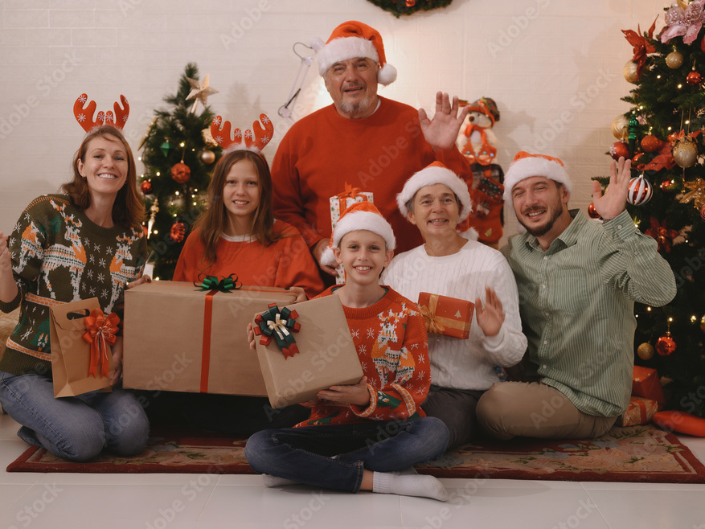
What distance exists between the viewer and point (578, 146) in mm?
4193

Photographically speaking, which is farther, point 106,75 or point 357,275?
point 106,75

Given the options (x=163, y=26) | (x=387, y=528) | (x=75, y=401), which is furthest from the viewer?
(x=163, y=26)

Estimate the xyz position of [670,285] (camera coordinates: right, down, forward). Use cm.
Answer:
(124, 8, 241)

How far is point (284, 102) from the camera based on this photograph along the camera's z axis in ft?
13.8

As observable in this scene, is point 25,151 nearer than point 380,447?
No

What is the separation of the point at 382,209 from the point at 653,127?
1.40m

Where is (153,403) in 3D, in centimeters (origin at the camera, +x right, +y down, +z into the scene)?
(-93, 65, 286)

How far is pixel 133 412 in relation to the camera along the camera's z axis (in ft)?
8.34

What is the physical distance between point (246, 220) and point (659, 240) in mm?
2008

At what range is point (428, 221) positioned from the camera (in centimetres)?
270

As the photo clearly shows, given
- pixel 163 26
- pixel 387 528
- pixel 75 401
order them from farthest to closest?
1. pixel 163 26
2. pixel 75 401
3. pixel 387 528

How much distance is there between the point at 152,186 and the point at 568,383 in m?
2.56

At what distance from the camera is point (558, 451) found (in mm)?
2603

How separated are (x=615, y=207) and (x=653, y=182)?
0.75 meters

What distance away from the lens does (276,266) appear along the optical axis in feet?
9.43

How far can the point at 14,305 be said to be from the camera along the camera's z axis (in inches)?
97.6

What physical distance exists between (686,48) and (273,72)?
8.18 ft

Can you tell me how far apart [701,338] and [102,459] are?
2.75 m

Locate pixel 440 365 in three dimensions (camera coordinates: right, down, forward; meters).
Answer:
(0.39, 0.44, 2.70)

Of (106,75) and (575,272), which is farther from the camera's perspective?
(106,75)

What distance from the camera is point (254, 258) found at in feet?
9.43

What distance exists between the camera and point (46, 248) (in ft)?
8.27
